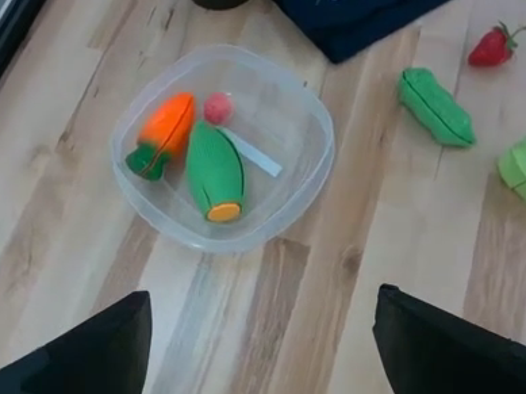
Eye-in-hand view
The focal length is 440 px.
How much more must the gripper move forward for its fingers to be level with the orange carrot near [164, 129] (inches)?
11.5
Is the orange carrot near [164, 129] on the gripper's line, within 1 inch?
no
